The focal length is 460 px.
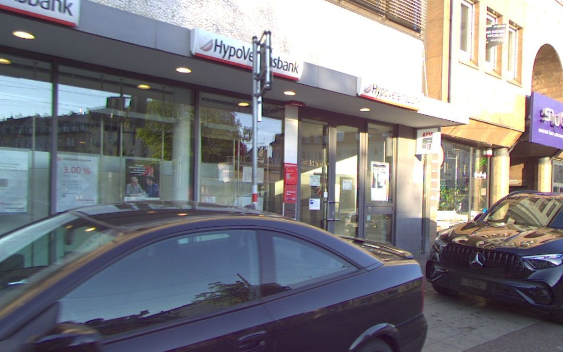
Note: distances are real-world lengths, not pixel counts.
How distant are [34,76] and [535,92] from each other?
13.7 meters

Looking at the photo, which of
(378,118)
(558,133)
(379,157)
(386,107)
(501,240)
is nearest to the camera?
(501,240)

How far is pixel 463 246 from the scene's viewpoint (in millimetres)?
6074

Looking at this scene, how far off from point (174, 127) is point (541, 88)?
15175 millimetres

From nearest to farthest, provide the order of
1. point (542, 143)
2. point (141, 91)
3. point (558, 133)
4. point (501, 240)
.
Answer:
point (501, 240), point (141, 91), point (558, 133), point (542, 143)

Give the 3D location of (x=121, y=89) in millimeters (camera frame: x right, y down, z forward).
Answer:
(-2525, -1306, 7412)

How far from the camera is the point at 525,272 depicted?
18.2 ft

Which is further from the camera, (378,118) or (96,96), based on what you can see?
(378,118)

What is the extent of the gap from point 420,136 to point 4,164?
8814 mm

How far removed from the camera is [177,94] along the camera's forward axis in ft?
25.7

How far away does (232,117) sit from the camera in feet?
35.2

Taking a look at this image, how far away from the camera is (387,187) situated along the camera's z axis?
35.6 feet

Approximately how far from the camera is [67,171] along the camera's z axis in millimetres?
6877

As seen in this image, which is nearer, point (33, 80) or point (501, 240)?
point (501, 240)

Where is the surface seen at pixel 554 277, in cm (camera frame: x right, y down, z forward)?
(322, 115, 536)

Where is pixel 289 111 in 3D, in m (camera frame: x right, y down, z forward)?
(0.16, -1.17, 8.87)

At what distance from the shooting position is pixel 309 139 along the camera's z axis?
1400cm

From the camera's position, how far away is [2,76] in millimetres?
7518

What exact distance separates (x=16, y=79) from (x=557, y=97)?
1553 cm

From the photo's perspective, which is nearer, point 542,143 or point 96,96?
point 96,96

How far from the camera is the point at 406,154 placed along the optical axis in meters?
11.2

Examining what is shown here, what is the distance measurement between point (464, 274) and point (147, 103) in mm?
6719

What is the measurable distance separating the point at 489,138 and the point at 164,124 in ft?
33.5
